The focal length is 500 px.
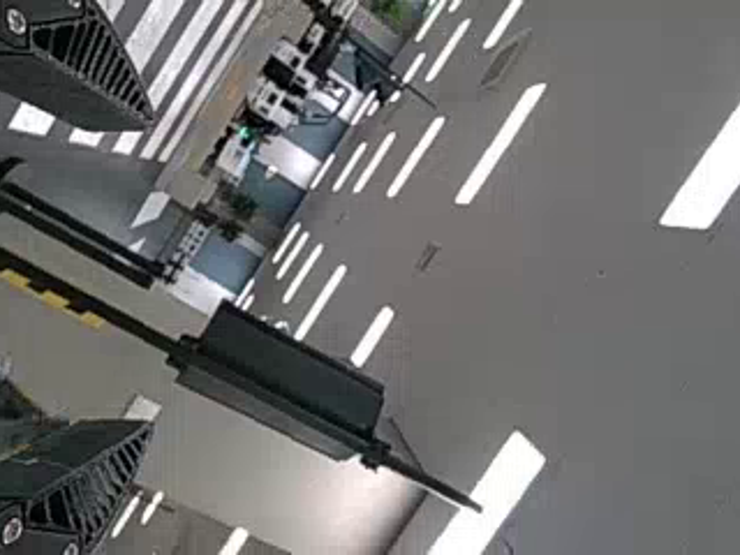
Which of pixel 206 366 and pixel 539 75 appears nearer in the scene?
pixel 206 366

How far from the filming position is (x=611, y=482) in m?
1.916

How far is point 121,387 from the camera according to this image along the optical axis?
2.239 m

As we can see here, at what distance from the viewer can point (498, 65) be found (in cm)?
577.6

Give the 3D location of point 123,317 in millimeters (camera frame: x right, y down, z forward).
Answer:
(-776, 128, 1526)

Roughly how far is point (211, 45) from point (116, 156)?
1.563m

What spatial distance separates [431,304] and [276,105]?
6584 millimetres

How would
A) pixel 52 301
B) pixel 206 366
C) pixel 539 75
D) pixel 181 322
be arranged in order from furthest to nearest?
1. pixel 539 75
2. pixel 181 322
3. pixel 52 301
4. pixel 206 366

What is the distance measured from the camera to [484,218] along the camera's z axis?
4025 millimetres

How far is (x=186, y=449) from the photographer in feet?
7.734

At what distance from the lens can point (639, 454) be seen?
188.7cm

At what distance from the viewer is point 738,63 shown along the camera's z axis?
2568mm

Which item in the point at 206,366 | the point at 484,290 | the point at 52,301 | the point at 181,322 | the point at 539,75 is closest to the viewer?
the point at 206,366

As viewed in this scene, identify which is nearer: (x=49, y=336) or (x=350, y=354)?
(x=49, y=336)

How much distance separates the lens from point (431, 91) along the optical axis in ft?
26.128

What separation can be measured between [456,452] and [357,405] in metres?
1.170

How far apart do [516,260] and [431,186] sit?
2.431 metres

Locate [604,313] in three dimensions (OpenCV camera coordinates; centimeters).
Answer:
(109.9, 16.9, 241.9)

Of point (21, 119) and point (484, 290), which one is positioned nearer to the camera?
point (21, 119)

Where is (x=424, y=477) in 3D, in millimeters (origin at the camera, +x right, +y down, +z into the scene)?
(194, 728, 1832)

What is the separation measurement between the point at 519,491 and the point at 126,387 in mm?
1837

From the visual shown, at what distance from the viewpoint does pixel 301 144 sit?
40.157 ft

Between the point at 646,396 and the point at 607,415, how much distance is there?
17.3 centimetres
